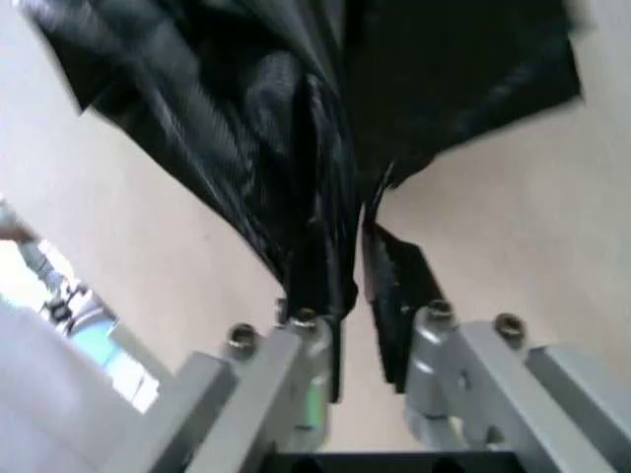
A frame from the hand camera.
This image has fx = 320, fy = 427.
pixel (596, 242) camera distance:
30.2 centimeters.
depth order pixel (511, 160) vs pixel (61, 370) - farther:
Pixel (61, 370).
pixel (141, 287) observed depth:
53.7 centimeters.
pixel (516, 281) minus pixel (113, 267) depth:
-18.0 centimeters.
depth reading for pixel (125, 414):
100.6 centimeters.
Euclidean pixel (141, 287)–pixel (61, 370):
64.4 centimeters.
